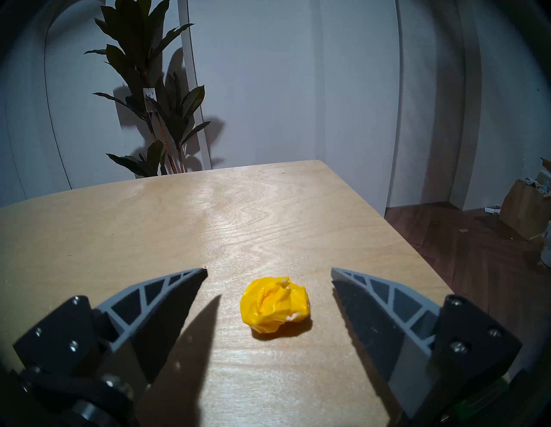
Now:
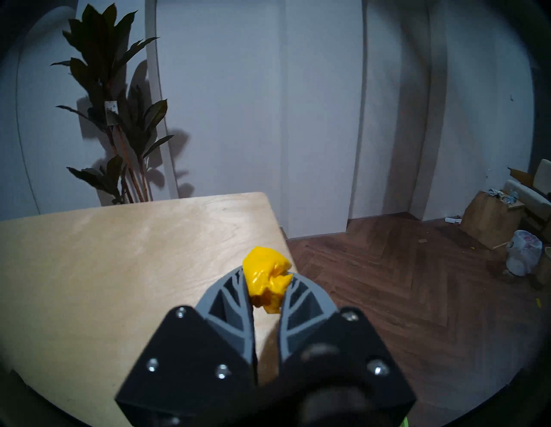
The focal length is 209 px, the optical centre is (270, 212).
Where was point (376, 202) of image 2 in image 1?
[415, 190]
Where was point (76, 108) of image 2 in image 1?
[113, 95]
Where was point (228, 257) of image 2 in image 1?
[302, 209]
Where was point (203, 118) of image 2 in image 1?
[238, 105]
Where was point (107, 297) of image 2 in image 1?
[178, 244]
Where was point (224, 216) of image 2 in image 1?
[285, 178]
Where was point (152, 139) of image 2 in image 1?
[189, 125]
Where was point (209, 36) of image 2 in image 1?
[242, 23]
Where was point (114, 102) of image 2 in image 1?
[152, 89]
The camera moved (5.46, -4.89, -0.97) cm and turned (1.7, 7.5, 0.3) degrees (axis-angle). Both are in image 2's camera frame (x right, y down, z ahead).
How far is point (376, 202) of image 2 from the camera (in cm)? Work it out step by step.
Match in image 1: (415, 190)
Lens distortion: too large to triangulate
Depth ≈ 186.1 cm
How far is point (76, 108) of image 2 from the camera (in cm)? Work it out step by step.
Match in image 1: (113, 95)
Lens distortion: too large to triangulate
Depth ≈ 106.9 cm
